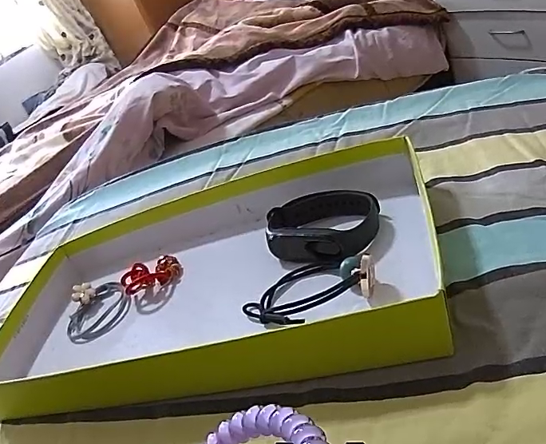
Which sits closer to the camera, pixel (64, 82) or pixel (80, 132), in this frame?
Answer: Pixel (80, 132)
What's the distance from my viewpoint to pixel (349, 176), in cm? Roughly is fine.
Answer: 31 centimeters
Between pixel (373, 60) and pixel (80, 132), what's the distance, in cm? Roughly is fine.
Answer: 83 centimeters
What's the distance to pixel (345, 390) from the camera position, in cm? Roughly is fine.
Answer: 19 centimeters
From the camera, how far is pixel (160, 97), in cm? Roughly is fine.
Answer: 89 centimeters
